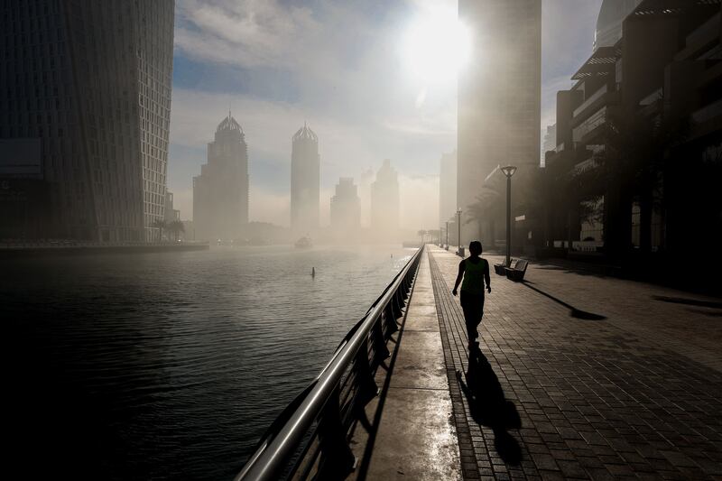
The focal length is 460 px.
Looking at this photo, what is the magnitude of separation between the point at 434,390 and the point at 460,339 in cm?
344

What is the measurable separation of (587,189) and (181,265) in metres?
49.1

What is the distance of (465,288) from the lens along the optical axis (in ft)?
28.0

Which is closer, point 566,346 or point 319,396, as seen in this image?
point 319,396

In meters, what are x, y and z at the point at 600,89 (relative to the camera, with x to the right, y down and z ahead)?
(26.57, -16.71, 50.97)

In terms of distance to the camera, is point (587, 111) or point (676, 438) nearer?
point (676, 438)

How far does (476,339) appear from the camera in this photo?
369 inches

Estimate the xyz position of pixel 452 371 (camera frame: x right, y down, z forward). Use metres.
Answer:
(1.42, 2.03, 7.14)

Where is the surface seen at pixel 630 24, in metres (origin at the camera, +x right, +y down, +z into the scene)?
(22.86, -18.30, 39.00)

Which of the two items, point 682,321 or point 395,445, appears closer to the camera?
point 395,445

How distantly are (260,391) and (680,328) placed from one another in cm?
958

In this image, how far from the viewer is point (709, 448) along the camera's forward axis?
4570 mm

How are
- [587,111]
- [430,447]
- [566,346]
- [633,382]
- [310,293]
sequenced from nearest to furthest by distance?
[430,447], [633,382], [566,346], [310,293], [587,111]

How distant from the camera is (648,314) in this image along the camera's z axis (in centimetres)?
1252

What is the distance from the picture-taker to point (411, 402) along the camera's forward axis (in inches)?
224

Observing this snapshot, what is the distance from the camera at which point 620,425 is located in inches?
200

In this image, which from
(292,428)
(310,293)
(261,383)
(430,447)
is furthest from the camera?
(310,293)

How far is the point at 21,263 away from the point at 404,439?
70.2 metres

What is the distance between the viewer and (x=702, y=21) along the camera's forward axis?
37.9 metres

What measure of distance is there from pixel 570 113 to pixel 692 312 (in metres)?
52.8

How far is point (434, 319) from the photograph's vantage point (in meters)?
11.6

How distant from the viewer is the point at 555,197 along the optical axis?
43688 mm

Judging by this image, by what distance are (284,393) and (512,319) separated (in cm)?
603
